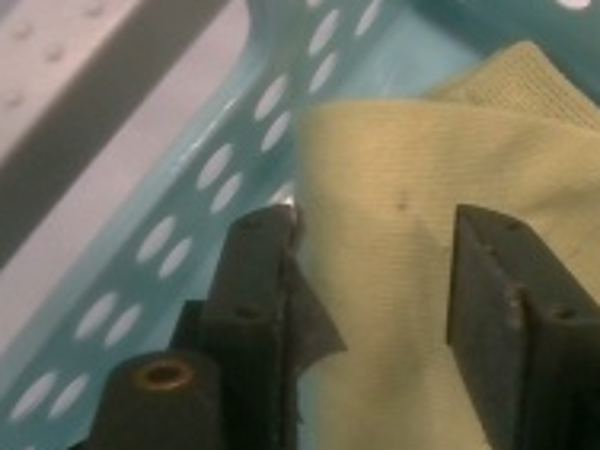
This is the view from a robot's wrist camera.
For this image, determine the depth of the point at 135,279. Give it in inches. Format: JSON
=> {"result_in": 4.4}
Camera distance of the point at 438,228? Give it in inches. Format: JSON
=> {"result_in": 3.9}
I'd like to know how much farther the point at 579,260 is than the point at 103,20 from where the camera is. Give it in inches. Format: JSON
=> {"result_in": 1.7}
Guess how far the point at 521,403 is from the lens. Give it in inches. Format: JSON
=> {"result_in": 2.9}
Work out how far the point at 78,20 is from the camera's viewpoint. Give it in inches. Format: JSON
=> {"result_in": 2.7}
